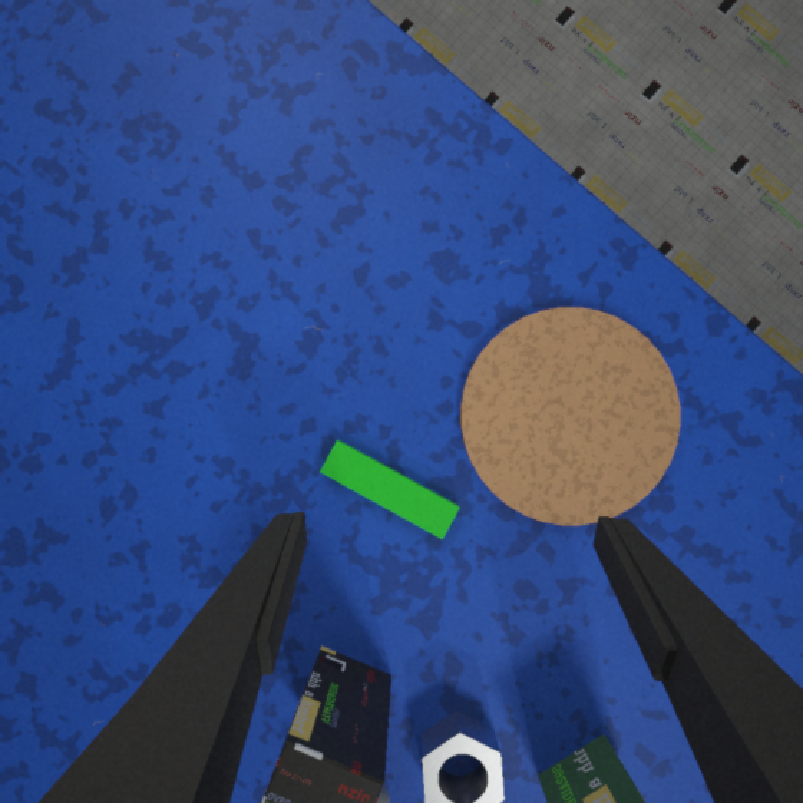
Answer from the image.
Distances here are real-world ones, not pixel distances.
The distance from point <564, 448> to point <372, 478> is 0.085 meters.
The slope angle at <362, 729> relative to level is 90°.
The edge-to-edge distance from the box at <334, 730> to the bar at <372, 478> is 0.065 meters.
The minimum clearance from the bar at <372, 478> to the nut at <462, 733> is 0.077 meters.
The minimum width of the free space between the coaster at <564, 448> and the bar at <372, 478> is 0.015 meters.
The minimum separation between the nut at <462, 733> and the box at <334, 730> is 0.022 meters.
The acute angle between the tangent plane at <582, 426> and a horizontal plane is 0°.
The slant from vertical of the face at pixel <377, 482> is 90°.
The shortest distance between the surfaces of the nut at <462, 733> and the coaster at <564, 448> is 0.091 meters.
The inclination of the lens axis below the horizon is 89°.
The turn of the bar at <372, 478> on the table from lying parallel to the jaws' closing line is 28°.
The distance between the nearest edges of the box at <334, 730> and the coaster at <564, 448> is 0.091 meters.
